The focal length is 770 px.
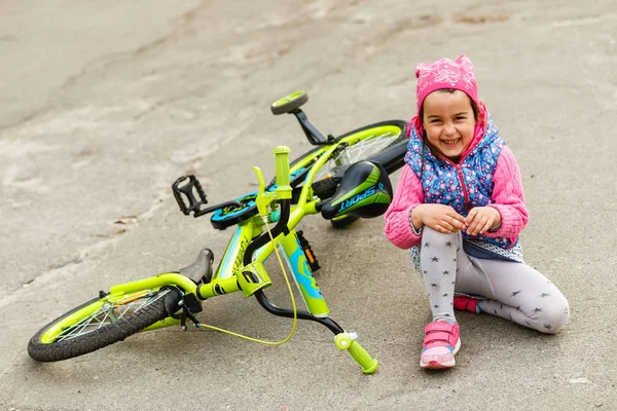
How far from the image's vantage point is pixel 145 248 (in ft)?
14.5

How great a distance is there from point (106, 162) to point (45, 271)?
4.68ft

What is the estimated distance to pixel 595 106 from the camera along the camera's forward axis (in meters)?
5.12

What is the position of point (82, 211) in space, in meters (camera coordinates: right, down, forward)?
(-1.45, 0.04, 4.96)

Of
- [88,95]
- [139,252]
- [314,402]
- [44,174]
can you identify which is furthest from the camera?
[88,95]

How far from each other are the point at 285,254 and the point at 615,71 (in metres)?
3.51

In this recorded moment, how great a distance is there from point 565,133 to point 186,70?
3.68 meters

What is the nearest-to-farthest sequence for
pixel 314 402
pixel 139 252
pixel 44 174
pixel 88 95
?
pixel 314 402 < pixel 139 252 < pixel 44 174 < pixel 88 95

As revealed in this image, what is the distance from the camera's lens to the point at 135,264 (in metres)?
4.26

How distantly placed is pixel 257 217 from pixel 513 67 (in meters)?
3.11

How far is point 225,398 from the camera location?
307cm

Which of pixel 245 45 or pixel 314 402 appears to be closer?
pixel 314 402

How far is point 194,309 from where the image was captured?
3.30 meters

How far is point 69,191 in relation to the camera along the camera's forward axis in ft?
17.1

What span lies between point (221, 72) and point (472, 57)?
2245mm

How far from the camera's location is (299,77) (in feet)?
21.7

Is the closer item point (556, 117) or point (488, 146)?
point (488, 146)

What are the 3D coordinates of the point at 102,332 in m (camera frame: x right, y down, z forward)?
(-0.87, 0.54, 3.26)

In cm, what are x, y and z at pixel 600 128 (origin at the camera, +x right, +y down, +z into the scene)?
(182, -48, 481)

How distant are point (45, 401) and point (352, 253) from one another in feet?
5.37

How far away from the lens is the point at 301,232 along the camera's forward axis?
3.68 meters

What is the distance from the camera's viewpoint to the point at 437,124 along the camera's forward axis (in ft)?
9.77

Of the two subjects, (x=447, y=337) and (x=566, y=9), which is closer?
(x=447, y=337)
